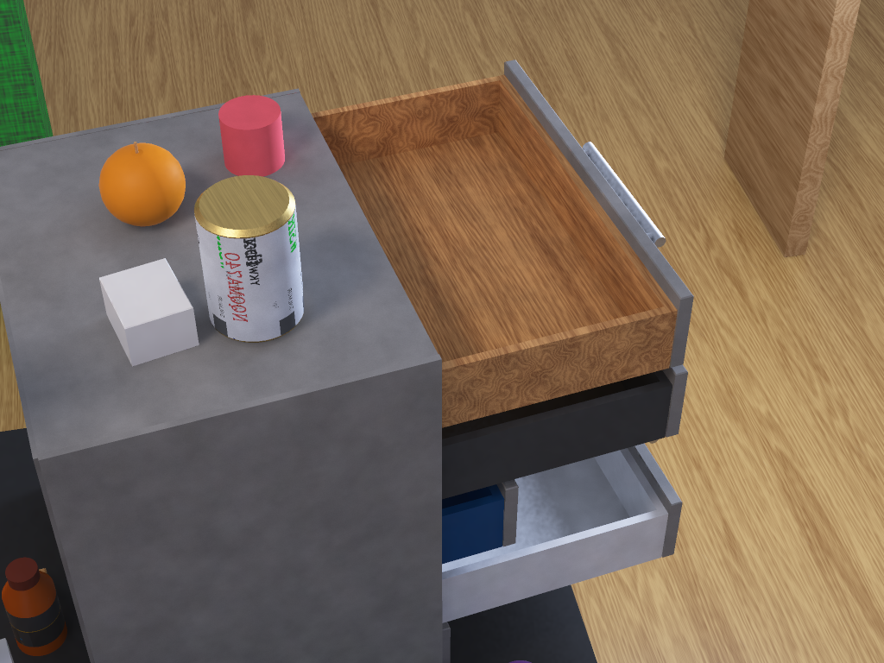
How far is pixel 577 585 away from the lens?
2308mm

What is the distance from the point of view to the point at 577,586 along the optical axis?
90.80 inches

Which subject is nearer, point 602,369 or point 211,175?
point 602,369

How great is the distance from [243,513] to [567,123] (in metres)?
2.29

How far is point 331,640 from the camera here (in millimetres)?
1269

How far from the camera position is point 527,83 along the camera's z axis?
1387 millimetres

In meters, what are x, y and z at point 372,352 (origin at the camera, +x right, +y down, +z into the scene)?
(-0.053, 0.016, 1.094)

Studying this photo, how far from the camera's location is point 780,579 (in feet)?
7.60

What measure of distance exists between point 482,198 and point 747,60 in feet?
5.73

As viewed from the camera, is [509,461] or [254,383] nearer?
[254,383]

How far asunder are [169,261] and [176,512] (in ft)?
0.70

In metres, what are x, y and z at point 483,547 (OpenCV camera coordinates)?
(0.037, 0.192, 1.278)

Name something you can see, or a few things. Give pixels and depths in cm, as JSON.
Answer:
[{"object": "bottle", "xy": [33, 608], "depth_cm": 136.8}, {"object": "box", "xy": [149, 312], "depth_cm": 106.9}]

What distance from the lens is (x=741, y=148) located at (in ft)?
10.05

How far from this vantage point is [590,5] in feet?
12.04

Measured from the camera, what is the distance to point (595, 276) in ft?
4.23

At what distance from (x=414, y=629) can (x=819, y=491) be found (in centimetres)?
133.3
